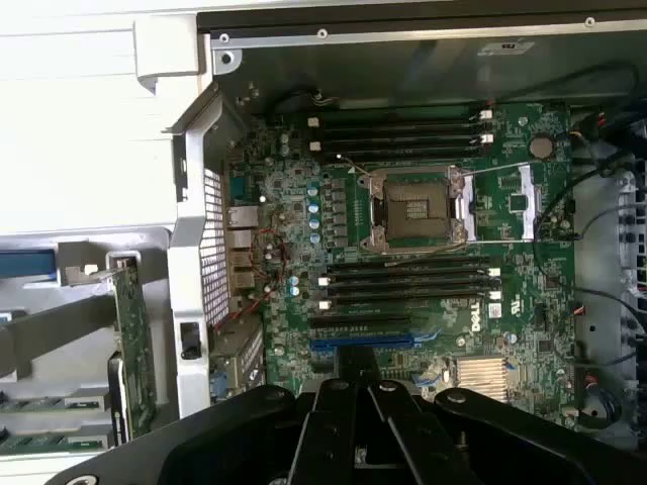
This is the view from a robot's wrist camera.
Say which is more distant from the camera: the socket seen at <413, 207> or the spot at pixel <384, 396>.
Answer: socket seen at <413, 207>
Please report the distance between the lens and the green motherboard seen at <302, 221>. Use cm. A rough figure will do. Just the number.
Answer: 36
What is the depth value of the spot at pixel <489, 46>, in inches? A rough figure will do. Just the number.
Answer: 10
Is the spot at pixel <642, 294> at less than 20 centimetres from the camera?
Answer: no
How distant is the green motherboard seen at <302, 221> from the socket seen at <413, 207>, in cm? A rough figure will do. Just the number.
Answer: 10
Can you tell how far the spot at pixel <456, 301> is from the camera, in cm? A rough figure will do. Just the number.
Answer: 37
